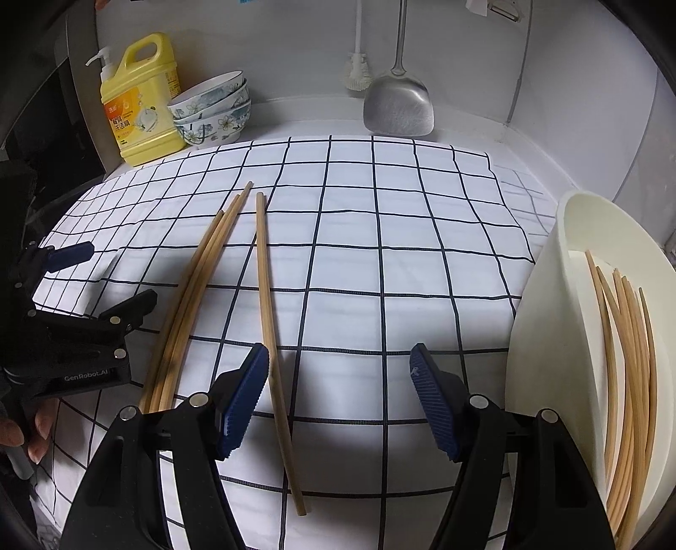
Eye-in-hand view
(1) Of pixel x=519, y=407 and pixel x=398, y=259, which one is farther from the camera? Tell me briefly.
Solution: Pixel x=398, y=259 is the more distant one.
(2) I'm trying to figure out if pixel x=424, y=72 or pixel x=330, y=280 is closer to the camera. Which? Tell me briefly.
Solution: The closer one is pixel x=330, y=280.
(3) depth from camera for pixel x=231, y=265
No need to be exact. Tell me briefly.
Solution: Pixel x=231, y=265 sits about 17 centimetres away.
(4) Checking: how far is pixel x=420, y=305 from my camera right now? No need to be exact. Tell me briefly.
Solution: 16 centimetres.
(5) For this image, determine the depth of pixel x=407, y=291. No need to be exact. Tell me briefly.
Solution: I'd estimate 16 centimetres.
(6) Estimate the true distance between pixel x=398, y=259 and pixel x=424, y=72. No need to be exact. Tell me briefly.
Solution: Somewhere around 34 centimetres.
